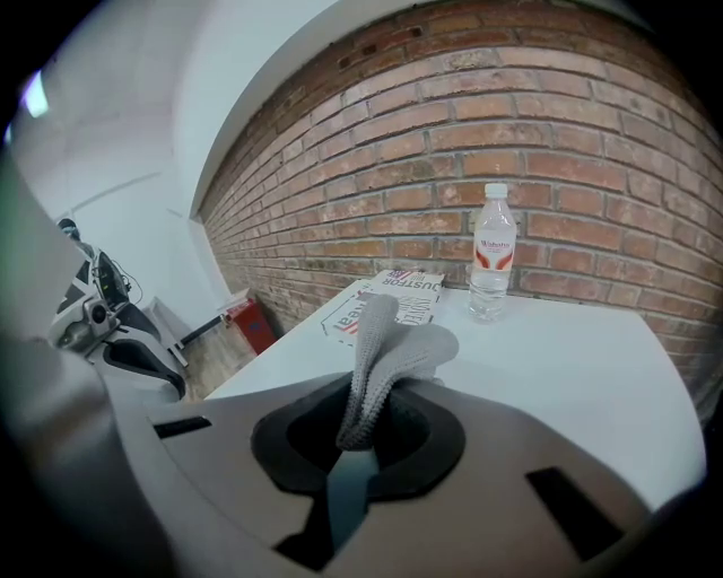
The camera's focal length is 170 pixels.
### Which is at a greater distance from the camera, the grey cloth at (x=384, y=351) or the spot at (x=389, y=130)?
The spot at (x=389, y=130)

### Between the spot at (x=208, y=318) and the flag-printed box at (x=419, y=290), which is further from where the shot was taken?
The spot at (x=208, y=318)

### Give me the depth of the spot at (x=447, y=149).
About 10.4 inches

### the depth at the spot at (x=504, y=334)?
About 9.3 inches

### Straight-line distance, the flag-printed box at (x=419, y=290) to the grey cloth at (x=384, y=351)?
About 10.7 inches

